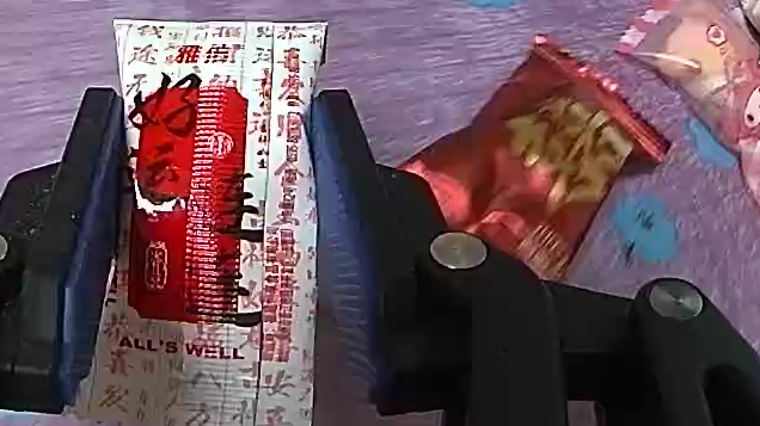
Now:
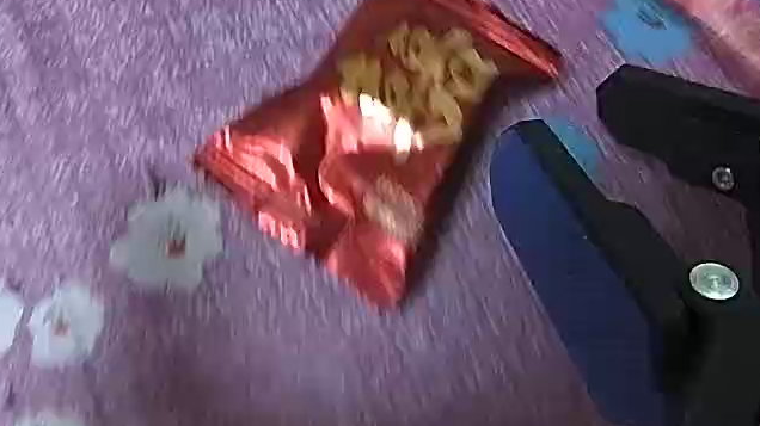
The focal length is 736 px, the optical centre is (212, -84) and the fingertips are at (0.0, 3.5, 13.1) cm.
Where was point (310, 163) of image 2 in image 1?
[482, 200]
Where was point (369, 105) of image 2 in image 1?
[534, 160]
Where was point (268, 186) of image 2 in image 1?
[448, 214]
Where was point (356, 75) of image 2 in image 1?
[526, 133]
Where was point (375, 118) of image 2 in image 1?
[537, 172]
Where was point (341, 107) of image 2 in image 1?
[510, 158]
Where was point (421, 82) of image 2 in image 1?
[575, 149]
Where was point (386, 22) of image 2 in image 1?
[543, 92]
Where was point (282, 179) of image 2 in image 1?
[459, 210]
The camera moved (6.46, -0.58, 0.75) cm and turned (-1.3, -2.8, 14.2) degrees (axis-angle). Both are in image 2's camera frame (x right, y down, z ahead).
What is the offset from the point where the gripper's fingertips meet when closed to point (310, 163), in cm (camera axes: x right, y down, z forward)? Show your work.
In image 1: (482, 200)
Lens distortion: too large to triangulate
Depth: about 14.6 cm
Right of the camera: about 2.0 cm
Down from the camera: about 5.1 cm
From the fingertips = (right, down, depth) - fingertips = (2.0, 5.1, 14.6) - (0.0, 3.5, 13.1) = (2.0, 1.6, 1.5) cm
Would closing now pinch that exact spot? no
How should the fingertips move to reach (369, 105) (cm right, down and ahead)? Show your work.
In image 1: (534, 160)
Lens distortion: too large to triangulate
Depth: about 14.8 cm
Right of the camera: about 3.3 cm
Down from the camera: about 4.0 cm
From the fingertips = (right, down, depth) - fingertips = (3.3, 4.0, 14.8) - (0.0, 3.5, 13.1) = (3.3, 0.5, 1.7) cm
Would closing now pinch that exact spot? no
